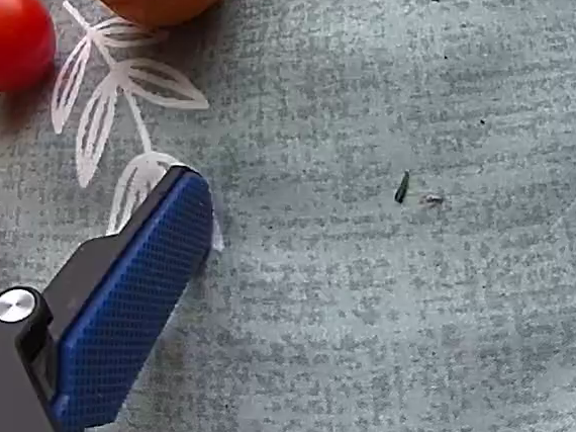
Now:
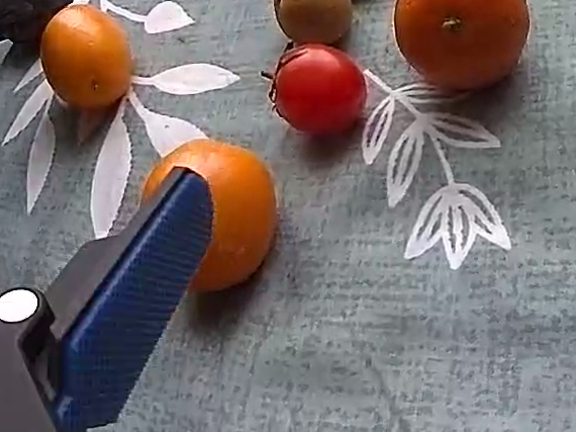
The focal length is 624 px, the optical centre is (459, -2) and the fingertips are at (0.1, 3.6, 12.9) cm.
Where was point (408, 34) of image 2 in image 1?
out of view
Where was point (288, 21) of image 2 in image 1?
out of view
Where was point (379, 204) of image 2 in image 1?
[70, 186]
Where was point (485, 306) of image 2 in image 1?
[193, 323]
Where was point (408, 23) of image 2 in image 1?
out of view
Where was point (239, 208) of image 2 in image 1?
out of view
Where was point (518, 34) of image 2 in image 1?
out of view
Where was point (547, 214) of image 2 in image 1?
[264, 201]
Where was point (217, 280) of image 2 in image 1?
out of view
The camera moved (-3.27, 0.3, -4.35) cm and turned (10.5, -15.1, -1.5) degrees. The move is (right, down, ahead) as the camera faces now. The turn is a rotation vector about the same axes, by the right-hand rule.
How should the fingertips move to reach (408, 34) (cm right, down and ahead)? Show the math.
Same point in image 1: out of view, so can't triangulate
Depth ≈ 17.4 cm
Right of the camera = (x - centre x) · depth / focal length = (408 - 459) · 17.4 / 624 = -1.4 cm
Down from the camera = (y - centre y) · depth / focal length = (34 - (-2)) · 17.4 / 624 = 1.0 cm
Offset = (right, down, depth) - fingertips = (-1.4, 1.0, 17.4) - (0.1, 3.6, 12.9) = (-1.5, -2.6, 4.5) cm
Between the fingers? no
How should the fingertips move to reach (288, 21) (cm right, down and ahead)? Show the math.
Same point in image 1: out of view, so can't triangulate
Depth ≈ 20.4 cm
Right of the camera = (x - centre x) · depth / focal length = (288 - 459) · 20.4 / 624 = -5.6 cm
Down from the camera = (y - centre y) · depth / focal length = (21 - (-2)) · 20.4 / 624 = 0.8 cm
Offset = (right, down, depth) - fingertips = (-5.6, 0.8, 20.4) - (0.1, 3.6, 12.9) = (-5.7, -2.8, 7.5) cm
Between the fingers? no
